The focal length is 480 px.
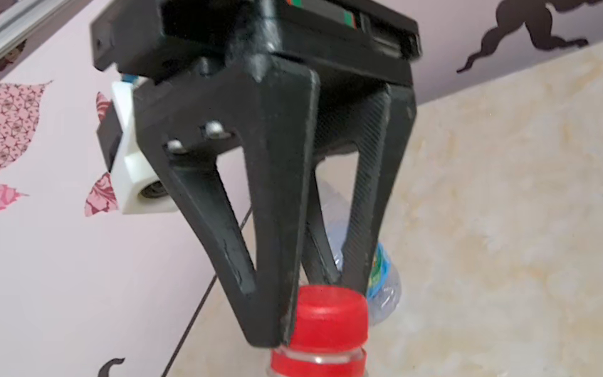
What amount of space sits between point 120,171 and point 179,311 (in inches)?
22.54

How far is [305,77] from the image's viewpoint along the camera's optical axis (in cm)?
12.4

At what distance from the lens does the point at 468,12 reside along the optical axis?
0.710m

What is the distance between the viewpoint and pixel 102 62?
0.150m

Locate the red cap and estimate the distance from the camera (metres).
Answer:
[322, 322], 0.138 metres

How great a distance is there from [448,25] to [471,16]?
0.116 feet

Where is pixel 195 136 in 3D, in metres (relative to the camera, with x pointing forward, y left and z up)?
(0.142, 0.031, 0.014)

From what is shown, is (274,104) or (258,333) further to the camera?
(258,333)

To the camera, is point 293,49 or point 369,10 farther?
point 369,10

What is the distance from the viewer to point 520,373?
14.46 inches

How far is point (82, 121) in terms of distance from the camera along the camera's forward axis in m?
0.699

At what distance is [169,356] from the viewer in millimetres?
712

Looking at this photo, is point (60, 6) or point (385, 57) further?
point (60, 6)

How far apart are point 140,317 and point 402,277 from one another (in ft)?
1.310

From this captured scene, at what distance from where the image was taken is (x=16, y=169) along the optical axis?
62.4 centimetres

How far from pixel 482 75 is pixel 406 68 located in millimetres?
664

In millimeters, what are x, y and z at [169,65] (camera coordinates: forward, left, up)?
(143, 38, 34)

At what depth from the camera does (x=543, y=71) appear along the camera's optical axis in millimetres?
616
